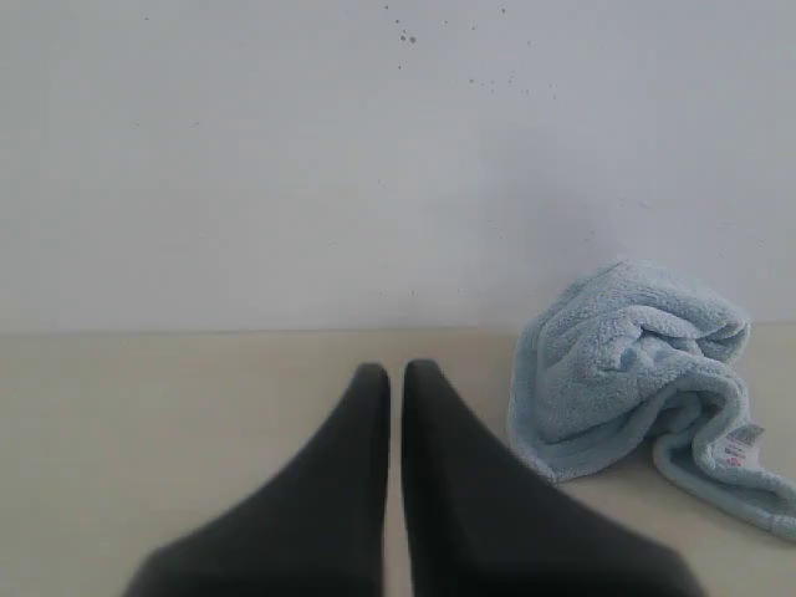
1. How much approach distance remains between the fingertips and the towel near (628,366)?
0.318 meters.
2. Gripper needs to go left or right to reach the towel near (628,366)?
Right.
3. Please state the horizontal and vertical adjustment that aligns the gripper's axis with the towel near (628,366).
Right 0.178 meters and down 0.164 meters.
